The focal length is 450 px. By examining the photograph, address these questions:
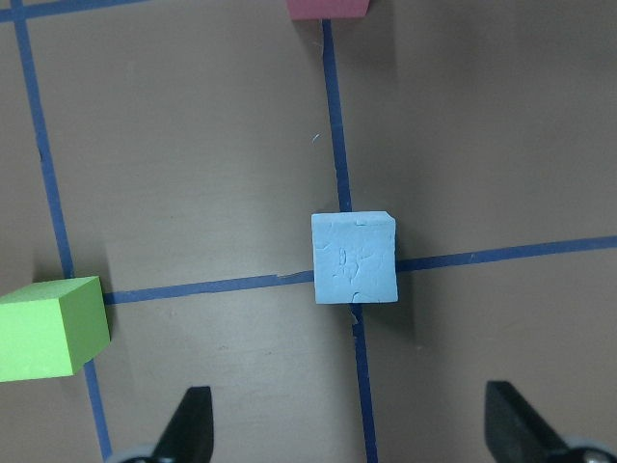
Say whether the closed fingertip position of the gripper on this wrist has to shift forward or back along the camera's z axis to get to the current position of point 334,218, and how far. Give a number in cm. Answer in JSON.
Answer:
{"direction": "forward", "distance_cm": 17.1}

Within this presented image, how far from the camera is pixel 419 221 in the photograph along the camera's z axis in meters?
0.37

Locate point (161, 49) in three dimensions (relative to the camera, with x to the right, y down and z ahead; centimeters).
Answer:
(-11.8, -14.5, 35.3)

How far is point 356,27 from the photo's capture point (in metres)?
0.35

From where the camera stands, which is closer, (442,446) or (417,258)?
(417,258)

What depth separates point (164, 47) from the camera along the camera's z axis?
13.88 inches

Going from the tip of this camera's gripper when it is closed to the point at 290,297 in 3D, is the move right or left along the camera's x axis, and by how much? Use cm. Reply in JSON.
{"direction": "left", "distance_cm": 3.0}

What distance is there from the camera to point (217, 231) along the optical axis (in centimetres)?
37.5

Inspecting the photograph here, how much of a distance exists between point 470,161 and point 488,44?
0.09m

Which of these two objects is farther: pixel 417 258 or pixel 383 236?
pixel 417 258

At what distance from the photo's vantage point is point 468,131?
1.173 ft

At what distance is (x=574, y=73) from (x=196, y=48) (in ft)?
0.97

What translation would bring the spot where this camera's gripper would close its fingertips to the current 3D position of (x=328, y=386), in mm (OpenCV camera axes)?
(3, 78, 235)

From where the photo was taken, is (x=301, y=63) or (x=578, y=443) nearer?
(x=301, y=63)

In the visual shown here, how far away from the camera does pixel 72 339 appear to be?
336 millimetres

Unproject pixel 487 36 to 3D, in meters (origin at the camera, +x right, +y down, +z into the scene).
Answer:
(0.137, -0.153, 0.346)

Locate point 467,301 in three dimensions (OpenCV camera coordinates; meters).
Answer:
(0.132, 0.058, 0.380)

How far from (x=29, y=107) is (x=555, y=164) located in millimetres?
428

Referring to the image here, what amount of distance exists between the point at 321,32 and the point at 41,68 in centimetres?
22.5

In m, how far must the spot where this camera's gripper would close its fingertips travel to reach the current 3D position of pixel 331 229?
0.16

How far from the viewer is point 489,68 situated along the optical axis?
0.35m

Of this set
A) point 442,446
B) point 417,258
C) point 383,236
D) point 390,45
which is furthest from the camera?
point 442,446

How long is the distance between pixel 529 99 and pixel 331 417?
31.4 cm

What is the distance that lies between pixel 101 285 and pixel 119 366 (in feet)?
0.24

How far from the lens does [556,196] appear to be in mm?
364

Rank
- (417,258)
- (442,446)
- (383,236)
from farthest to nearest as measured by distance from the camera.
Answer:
(442,446) → (417,258) → (383,236)

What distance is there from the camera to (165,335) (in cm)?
39.0
